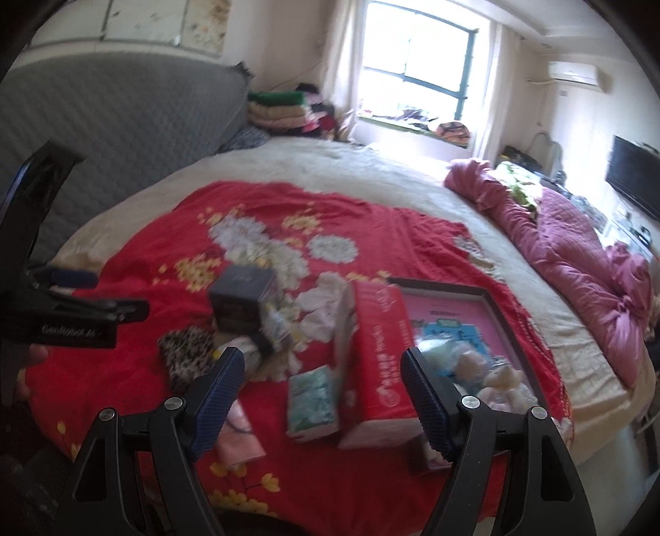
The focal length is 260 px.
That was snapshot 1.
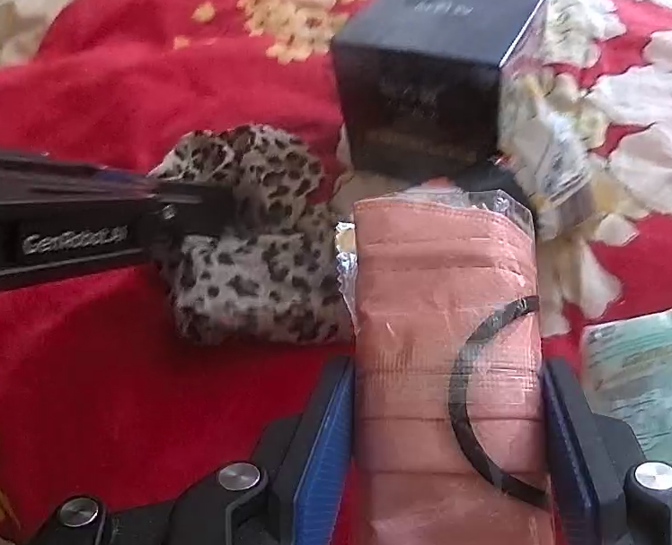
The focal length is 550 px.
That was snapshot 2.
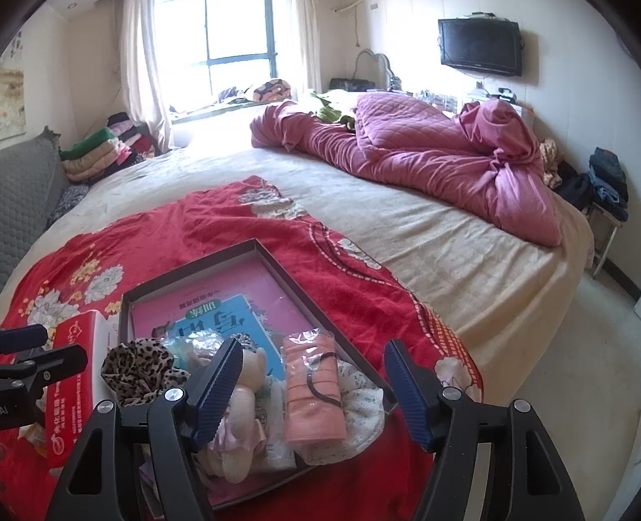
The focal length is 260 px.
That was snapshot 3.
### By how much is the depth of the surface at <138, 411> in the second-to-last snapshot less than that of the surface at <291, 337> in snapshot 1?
12.3 cm.

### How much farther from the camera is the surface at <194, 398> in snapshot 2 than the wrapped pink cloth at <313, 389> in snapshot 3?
2.9 cm.

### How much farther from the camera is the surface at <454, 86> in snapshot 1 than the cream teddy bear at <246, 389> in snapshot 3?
254.5 cm.

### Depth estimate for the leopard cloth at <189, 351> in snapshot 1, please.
About 27.3 cm.

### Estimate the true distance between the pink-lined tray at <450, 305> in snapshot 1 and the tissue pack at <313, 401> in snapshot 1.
About 31.9 cm.

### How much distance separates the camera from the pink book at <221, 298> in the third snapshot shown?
About 32.2 cm.

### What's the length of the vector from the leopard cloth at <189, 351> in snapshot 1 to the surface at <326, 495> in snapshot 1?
About 23.1 cm.

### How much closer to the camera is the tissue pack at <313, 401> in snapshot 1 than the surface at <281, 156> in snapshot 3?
71.3 cm.

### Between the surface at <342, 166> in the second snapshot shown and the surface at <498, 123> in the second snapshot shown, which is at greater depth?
The surface at <342, 166> in the second snapshot shown.

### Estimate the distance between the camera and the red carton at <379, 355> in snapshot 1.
About 22.8 cm.

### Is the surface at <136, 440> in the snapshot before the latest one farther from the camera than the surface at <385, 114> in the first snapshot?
No.

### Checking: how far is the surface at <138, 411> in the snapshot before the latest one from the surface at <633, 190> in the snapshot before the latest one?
About 21.9 cm.

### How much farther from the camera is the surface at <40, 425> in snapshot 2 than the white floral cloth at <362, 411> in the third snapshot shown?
3.2 cm.

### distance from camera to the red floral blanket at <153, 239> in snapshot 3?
About 48.1 cm.

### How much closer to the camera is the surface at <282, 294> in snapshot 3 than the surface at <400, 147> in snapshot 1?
239.4 cm.

